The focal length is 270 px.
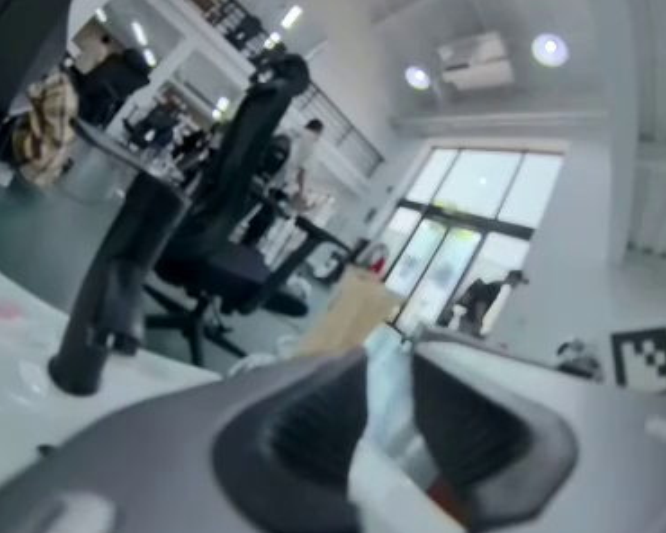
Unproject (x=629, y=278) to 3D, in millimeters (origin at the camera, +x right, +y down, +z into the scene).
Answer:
(3415, 333, 2081)

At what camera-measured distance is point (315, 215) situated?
2.575 m

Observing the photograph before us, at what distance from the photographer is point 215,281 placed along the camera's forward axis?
83.5 centimetres

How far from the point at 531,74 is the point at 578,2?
166.6cm

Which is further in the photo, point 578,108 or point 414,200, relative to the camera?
point 414,200

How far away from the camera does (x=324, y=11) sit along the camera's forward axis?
4.479 m

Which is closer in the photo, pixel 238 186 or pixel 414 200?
pixel 238 186

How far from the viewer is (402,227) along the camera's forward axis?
5.494m

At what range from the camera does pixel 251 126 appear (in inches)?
29.83

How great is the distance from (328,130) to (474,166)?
3.364 m

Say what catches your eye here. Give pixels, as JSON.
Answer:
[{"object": "faucet", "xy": [114, 283]}]

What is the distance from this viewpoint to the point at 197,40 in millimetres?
3717

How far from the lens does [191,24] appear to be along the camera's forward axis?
3536 millimetres

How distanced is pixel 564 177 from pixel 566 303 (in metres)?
2.034

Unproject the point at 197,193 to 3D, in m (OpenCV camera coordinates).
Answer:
(-0.439, -0.216, 0.824)

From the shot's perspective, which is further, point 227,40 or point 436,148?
point 436,148

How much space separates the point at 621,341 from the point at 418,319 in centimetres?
457.2

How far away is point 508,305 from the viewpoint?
318.7cm
